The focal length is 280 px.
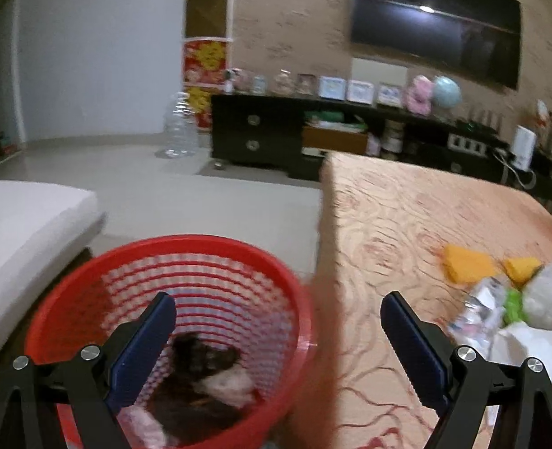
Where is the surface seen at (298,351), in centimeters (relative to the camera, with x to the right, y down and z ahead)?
(1.2, 7.1, 14.4)

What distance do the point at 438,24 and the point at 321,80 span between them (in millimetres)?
901

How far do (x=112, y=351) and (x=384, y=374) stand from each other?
0.212m

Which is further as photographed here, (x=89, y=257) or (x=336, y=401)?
(x=89, y=257)

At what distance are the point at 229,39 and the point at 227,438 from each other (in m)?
1.963

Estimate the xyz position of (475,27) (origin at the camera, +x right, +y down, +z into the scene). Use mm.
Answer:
(1269, -1243, 1082)

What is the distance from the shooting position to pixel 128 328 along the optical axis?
81 millimetres

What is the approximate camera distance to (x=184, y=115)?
1.679 metres

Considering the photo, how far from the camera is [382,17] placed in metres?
1.215

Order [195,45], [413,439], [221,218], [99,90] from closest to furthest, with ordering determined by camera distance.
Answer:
[413,439] < [221,218] < [195,45] < [99,90]

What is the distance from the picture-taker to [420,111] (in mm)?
1248

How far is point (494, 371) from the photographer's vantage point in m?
0.053

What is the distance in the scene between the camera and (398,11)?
3.845 feet

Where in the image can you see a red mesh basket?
(205, 256)

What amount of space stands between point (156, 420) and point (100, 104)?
8.307 feet

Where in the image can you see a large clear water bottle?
(180, 127)

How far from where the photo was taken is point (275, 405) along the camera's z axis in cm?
11.2

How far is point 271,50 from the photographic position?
1.554 m

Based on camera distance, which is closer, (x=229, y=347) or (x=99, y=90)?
(x=229, y=347)
